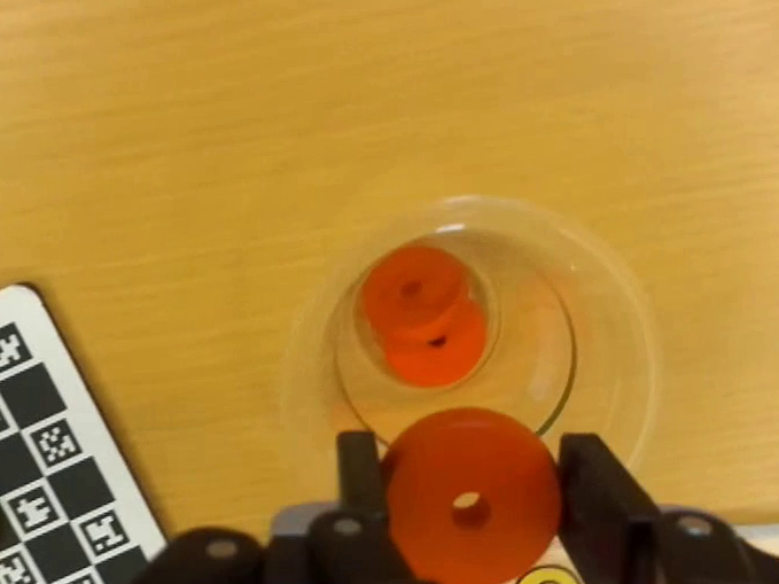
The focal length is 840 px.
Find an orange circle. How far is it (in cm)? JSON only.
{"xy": [414, 288], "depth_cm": 29.2}
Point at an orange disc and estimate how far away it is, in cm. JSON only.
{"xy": [466, 462], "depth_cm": 16.3}
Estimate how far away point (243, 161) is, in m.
0.301
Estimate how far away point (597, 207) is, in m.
0.304
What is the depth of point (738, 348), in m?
0.317
